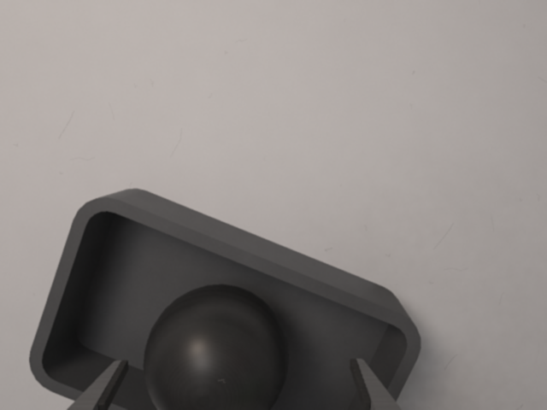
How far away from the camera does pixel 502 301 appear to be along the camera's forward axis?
22.3 cm

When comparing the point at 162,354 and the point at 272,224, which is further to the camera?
the point at 272,224

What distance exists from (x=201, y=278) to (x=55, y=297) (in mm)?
70

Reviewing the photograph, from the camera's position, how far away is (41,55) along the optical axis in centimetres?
21.4

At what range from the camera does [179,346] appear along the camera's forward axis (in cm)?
16.8

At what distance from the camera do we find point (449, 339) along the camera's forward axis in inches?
8.96

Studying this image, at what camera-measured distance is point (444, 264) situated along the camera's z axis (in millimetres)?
221

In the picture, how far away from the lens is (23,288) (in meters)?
0.234

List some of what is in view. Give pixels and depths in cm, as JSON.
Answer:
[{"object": "ball", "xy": [216, 352], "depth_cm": 16.5}, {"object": "tray", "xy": [158, 267], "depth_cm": 22.6}]

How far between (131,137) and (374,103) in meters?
0.127

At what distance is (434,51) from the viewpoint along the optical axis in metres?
0.205

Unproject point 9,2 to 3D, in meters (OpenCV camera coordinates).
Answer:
(-0.133, -0.102, 0.211)

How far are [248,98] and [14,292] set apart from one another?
170 mm

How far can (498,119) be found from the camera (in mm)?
209

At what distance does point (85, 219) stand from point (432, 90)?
0.584 feet

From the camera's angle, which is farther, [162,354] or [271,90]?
[271,90]

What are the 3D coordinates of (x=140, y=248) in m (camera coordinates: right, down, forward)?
(-0.071, 0.023, 0.224)
